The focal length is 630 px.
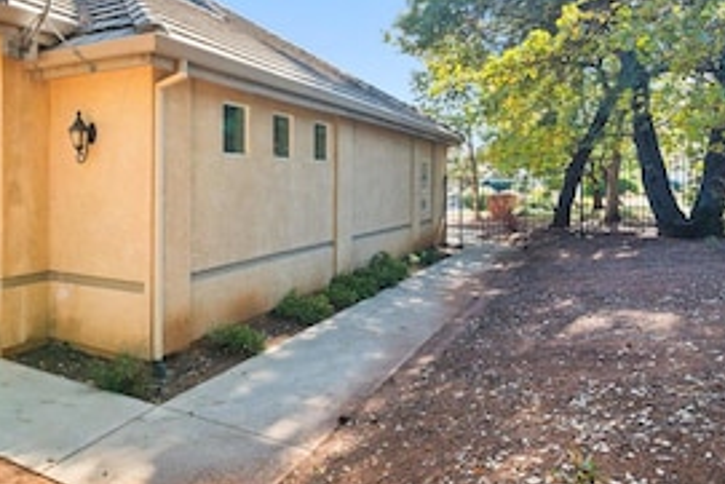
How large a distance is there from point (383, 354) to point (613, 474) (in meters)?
3.61

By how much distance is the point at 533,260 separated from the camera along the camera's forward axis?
15.6 metres

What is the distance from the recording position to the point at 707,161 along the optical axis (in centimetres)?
1747

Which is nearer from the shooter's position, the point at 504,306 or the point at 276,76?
the point at 276,76

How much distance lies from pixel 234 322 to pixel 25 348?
2519mm

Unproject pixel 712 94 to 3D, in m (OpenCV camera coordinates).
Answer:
(2.37, -1.13, 5.57)

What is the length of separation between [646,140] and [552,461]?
1599 centimetres

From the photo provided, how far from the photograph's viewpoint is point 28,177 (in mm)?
5848

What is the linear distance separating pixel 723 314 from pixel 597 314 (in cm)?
111

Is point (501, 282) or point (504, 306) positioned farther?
point (501, 282)

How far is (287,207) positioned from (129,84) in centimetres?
341

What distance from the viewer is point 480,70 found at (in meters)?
5.58

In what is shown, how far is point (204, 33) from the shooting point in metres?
7.18

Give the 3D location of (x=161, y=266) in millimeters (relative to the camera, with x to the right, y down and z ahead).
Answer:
(-1994, 241, 5959)

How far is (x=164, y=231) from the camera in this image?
5965 millimetres

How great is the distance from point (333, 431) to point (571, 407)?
1.65 m

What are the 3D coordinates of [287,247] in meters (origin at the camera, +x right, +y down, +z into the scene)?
(-1.14, 0.05, 8.87)

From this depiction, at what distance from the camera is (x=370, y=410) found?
574cm

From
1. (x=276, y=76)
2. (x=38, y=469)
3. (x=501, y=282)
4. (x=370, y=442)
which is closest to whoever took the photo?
(x=38, y=469)

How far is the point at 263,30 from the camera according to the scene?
547 inches

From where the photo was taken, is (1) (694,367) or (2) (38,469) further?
(1) (694,367)

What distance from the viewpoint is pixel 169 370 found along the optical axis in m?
6.07

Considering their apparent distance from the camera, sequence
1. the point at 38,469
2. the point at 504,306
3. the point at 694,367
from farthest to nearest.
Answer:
the point at 504,306
the point at 694,367
the point at 38,469
